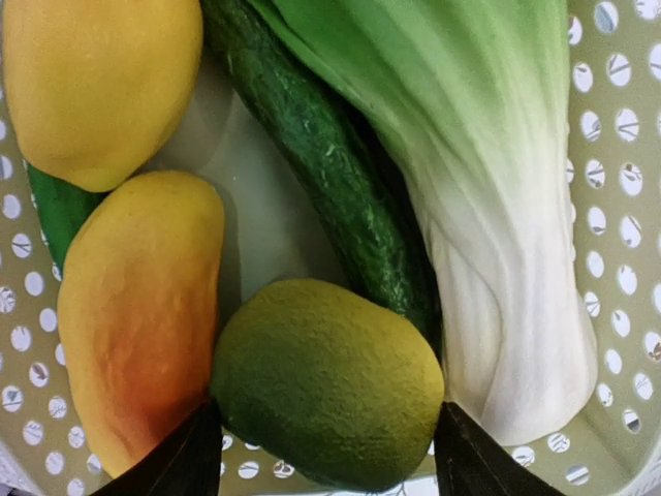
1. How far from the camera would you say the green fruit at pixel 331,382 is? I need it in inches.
The camera is 3.0 in from the green fruit at pixel 331,382.
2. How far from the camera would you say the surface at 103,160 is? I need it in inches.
The camera is 3.2 in from the surface at 103,160.
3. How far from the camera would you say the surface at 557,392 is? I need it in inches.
The camera is 3.3 in from the surface at 557,392.
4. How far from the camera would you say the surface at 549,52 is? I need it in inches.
The camera is 2.3 in from the surface at 549,52.
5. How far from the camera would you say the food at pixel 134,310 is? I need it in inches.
The camera is 3.2 in from the food at pixel 134,310.
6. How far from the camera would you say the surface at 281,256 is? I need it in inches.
The camera is 5.2 in from the surface at 281,256.
